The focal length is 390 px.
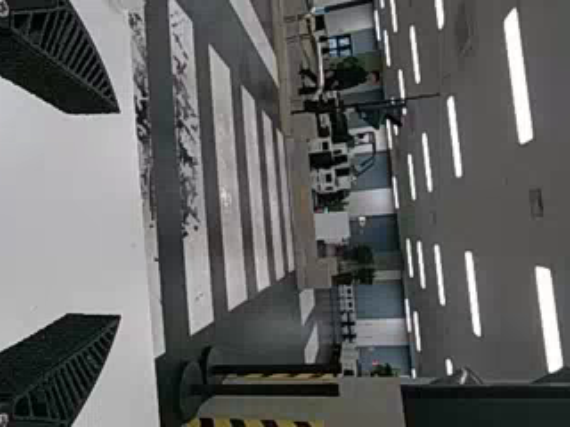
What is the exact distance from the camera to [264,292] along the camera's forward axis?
4.305 m

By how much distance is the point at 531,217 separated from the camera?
3.817 metres

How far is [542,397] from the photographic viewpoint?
1.327m

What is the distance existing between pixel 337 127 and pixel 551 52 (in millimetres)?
6705

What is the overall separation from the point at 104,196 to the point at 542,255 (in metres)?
4.106

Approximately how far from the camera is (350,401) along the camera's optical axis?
241.8 centimetres

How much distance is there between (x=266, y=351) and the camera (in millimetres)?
4138

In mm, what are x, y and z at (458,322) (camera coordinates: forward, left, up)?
(7008, -3028, -1925)

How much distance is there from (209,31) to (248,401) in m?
2.932

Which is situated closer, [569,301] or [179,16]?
[179,16]

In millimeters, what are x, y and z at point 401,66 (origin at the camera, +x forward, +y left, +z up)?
(9987, -2928, 3731)

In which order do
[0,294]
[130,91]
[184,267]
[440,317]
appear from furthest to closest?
[440,317]
[184,267]
[130,91]
[0,294]

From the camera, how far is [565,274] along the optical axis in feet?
10.844

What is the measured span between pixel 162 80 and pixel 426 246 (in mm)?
8361

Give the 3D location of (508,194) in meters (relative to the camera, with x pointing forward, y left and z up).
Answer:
(4.319, -2.390, 0.202)

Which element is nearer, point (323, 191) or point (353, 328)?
point (323, 191)

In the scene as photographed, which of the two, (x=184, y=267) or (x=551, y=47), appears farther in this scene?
(x=551, y=47)

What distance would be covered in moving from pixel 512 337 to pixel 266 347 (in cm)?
284.8

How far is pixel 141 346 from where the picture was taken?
546mm

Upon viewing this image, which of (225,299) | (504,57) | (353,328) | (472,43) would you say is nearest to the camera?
(225,299)

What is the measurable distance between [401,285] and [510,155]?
387.80 inches

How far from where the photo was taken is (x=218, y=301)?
289.0 cm

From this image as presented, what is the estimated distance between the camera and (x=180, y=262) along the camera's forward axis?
2340mm
